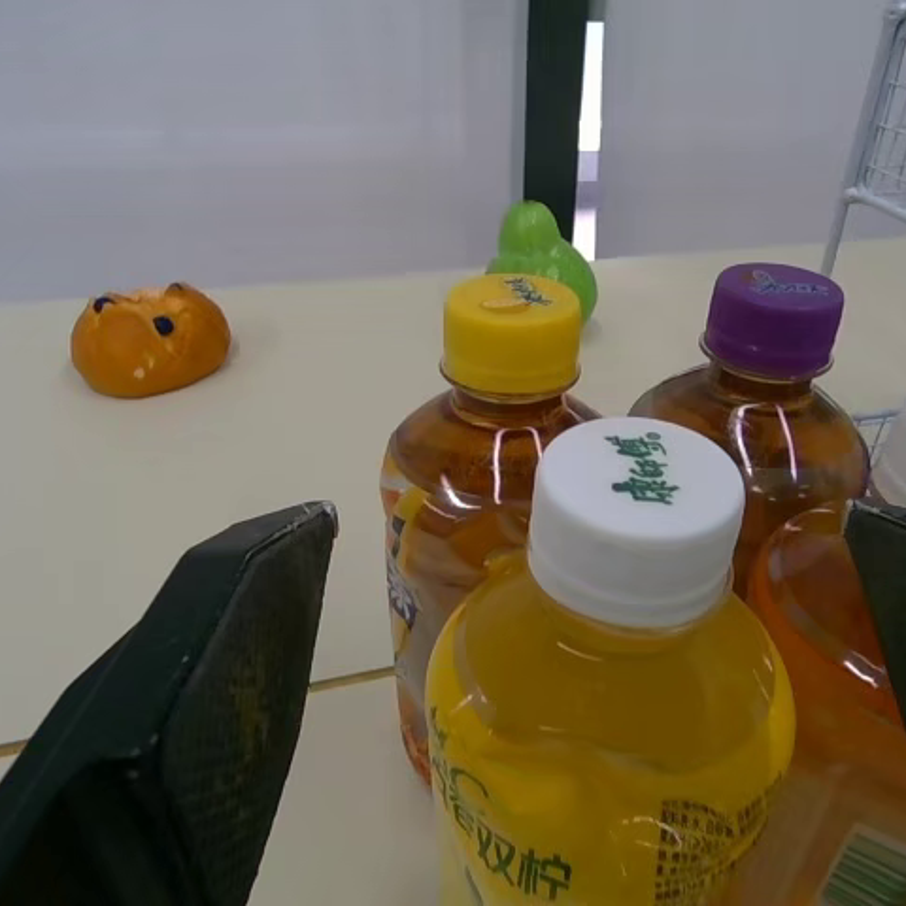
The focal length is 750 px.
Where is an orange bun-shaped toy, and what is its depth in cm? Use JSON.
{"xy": [151, 340], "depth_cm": 40.5}
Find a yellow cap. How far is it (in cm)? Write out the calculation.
Pixel: (512, 325)
Opposite edges: (443, 331), (577, 337)
Apparent span = √((577 − 443)² + (337 − 331)²) = 134 px
Physical span ≈ 2.8 cm
Depth = focal length × physical span / apparent span = 750 × 2.8 / 134 = 15.7 cm
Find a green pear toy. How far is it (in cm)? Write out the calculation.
Pixel: (533, 246)
Opposite edges: (501, 231), (596, 278)
Apparent span = √((596 − 501)² + (278 − 231)²) = 106 px
Physical span ≈ 6.7 cm
Depth = focal length × physical span / apparent span = 750 × 6.7 / 106 = 47.4 cm
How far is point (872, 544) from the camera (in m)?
0.10
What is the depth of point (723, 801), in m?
0.10
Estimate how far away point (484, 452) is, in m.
0.16
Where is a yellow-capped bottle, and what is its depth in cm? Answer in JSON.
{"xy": [608, 689], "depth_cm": 10.5}
